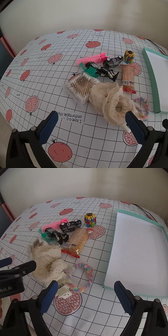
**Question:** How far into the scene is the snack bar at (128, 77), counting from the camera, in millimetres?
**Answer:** 195 mm

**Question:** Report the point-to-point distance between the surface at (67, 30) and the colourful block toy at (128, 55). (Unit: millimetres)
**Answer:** 502 mm

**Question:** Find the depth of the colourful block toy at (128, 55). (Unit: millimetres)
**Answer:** 226 mm

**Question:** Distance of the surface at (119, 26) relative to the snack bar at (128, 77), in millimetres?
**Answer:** 467 mm

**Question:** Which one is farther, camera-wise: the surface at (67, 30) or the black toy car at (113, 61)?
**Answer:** the surface at (67, 30)

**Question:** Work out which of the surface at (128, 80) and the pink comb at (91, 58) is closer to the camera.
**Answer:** the surface at (128, 80)

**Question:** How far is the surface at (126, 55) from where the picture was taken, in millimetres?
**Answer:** 236 mm

